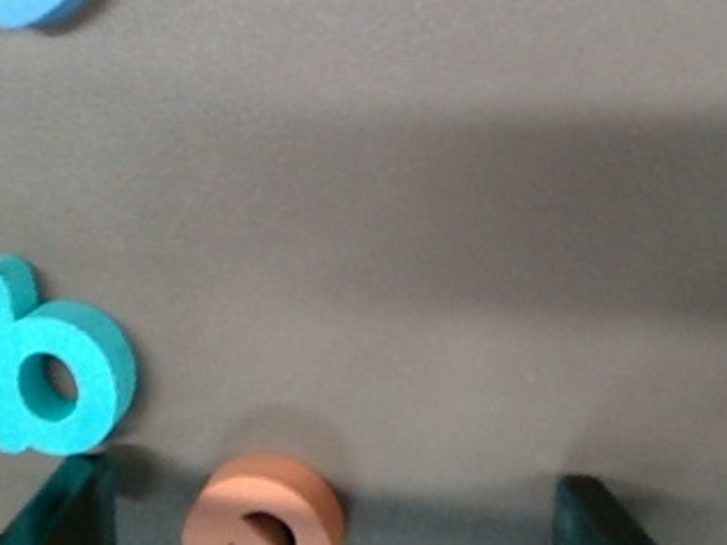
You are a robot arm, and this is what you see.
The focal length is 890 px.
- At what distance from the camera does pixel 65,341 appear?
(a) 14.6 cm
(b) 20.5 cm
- (a)
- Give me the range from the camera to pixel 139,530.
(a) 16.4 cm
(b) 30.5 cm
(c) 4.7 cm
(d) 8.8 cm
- (a)
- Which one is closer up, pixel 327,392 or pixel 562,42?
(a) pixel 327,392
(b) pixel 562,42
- (b)
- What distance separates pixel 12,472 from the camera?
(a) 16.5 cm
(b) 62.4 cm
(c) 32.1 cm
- (a)
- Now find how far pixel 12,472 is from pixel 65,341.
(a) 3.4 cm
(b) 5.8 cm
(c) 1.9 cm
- (a)
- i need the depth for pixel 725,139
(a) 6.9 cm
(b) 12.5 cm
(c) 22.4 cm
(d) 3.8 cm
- (b)
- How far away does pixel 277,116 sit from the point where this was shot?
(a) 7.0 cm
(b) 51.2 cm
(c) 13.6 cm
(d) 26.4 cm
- (c)
